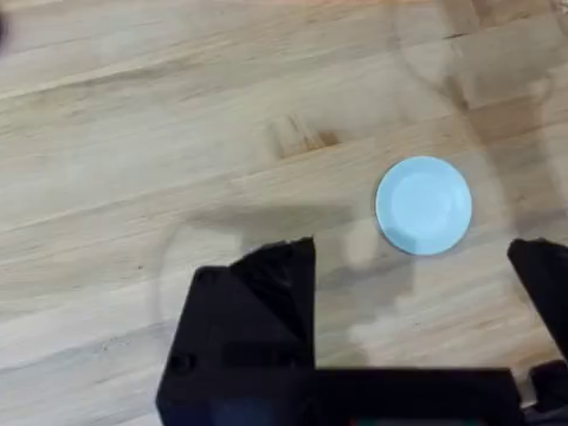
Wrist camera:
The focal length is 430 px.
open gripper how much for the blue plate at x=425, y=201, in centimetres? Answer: 11.4 cm
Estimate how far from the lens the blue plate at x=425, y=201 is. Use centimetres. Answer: 50.2 cm
